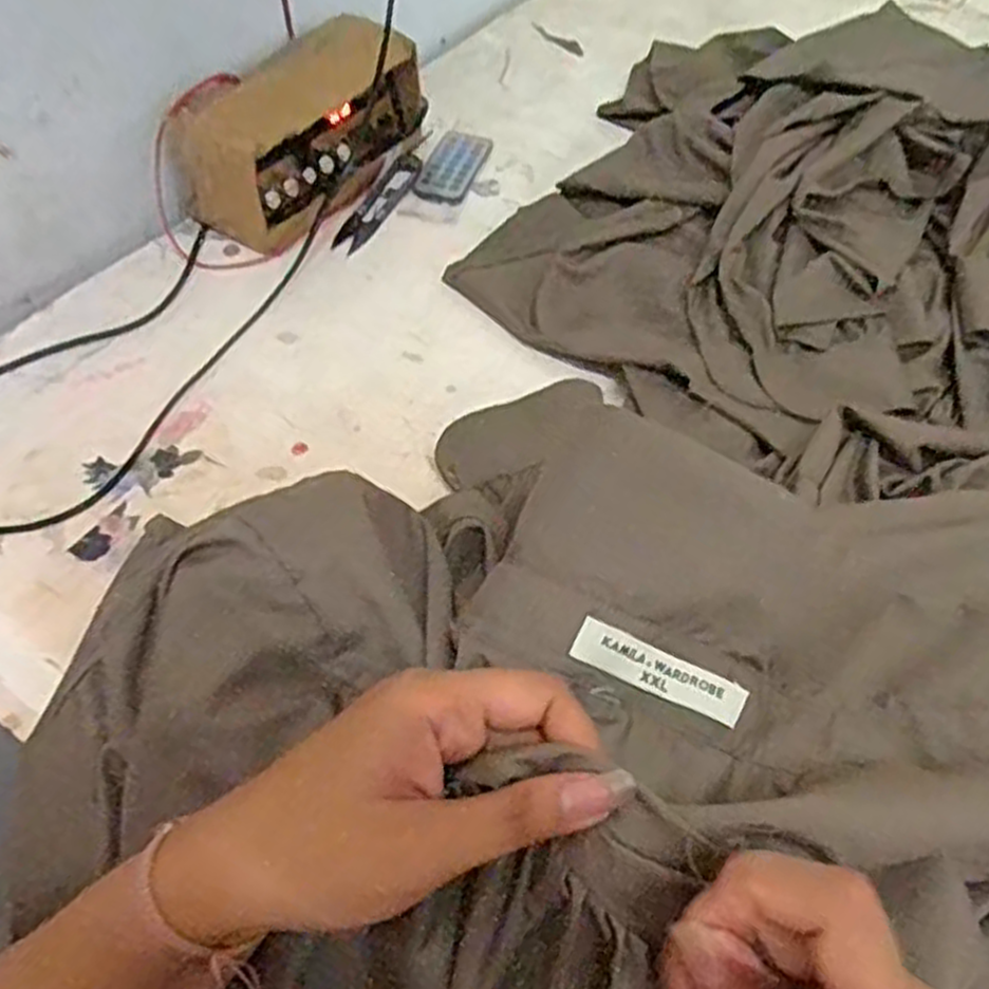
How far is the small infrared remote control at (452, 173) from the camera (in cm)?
65.2
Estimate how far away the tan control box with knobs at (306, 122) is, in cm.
59.9
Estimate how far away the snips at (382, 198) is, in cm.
62.0
